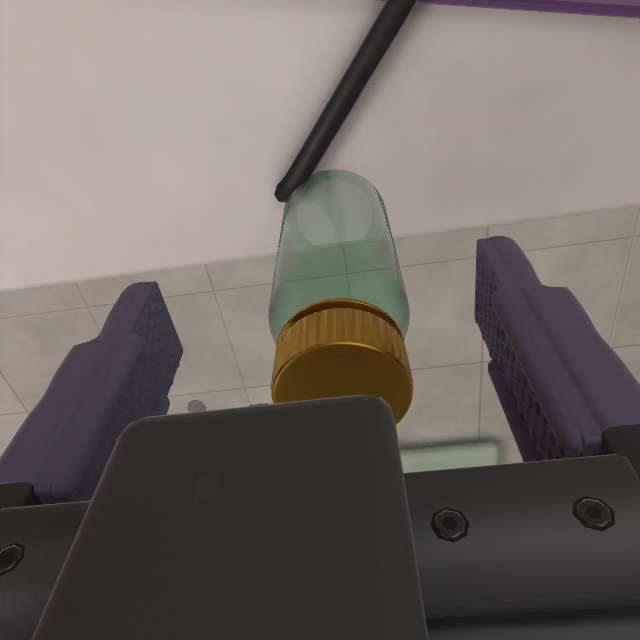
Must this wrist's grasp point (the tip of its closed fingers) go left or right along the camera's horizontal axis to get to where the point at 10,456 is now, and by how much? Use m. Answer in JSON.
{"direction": "left", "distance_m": 0.061}

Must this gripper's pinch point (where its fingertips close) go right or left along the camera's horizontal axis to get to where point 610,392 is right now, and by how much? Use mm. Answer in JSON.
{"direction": "right", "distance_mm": 52}

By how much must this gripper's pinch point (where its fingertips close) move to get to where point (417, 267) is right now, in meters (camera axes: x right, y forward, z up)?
(0.212, 0.946, 0.107)

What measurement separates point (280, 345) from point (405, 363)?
1.43 inches

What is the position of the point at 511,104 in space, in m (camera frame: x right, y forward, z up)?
(0.080, 0.211, 0.090)

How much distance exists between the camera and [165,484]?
0.05 meters

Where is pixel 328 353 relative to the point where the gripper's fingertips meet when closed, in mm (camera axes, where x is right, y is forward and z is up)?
(3, -25, -15)

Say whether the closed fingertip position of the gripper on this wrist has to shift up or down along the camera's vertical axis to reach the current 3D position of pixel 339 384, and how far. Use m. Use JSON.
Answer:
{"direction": "down", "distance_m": 0.024}

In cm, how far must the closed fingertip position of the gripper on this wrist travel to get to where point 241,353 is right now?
110.9

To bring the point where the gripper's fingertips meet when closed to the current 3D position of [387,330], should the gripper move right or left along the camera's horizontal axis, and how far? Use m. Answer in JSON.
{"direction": "right", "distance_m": 0.019}

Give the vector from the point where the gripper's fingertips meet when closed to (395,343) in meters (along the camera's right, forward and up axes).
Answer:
(0.021, -0.017, -0.013)

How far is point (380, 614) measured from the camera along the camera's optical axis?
3.7 cm

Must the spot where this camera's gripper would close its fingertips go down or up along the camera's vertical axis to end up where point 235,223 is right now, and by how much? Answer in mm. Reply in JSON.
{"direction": "up", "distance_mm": 39}

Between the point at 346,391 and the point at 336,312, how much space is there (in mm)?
22

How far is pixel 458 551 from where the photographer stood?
0.205ft

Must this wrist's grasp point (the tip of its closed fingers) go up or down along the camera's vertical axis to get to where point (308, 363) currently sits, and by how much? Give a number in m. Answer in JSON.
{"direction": "down", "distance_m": 0.018}

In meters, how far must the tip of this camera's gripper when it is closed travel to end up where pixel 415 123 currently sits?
0.10

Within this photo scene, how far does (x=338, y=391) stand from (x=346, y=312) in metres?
0.02

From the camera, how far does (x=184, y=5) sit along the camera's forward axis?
0.629 ft

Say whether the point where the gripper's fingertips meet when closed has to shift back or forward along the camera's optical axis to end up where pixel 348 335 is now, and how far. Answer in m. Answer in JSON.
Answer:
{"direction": "back", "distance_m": 0.025}
